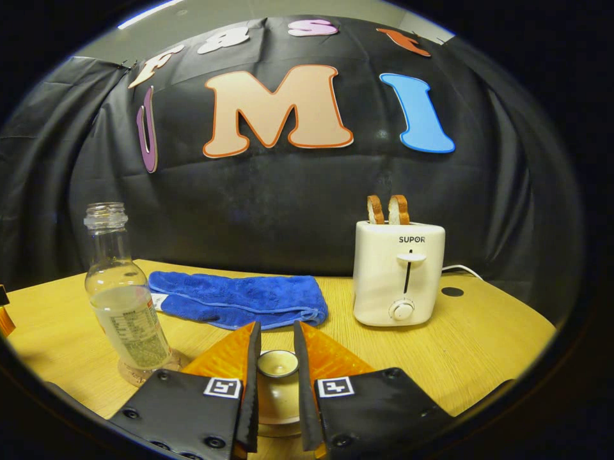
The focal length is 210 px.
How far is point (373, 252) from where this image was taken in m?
0.28

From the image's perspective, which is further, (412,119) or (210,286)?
(412,119)

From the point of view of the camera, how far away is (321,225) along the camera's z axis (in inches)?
19.97

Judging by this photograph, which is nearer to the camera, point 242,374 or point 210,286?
point 242,374

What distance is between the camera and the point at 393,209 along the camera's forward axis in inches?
15.01

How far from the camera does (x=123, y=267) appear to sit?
114 millimetres

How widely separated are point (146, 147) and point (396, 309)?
0.79 meters

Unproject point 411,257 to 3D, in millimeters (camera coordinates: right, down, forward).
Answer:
(139, 40, 244)

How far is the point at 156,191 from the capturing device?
50.5 centimetres

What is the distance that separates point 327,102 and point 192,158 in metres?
0.41

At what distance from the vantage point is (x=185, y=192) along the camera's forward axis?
0.51m

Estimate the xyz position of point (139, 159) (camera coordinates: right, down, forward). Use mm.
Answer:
(-548, -279, 475)

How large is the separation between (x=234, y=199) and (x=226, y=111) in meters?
0.29

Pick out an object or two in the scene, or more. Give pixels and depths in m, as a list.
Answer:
- white toaster [398, 275]: 0.257 m
- bottle [123, 300]: 0.102 m
- teacup lid [277, 363]: 0.097 m

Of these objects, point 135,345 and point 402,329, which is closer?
point 135,345

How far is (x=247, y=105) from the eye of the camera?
0.44 metres

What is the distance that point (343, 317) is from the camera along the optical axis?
323 millimetres

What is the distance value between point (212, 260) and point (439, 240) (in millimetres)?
572
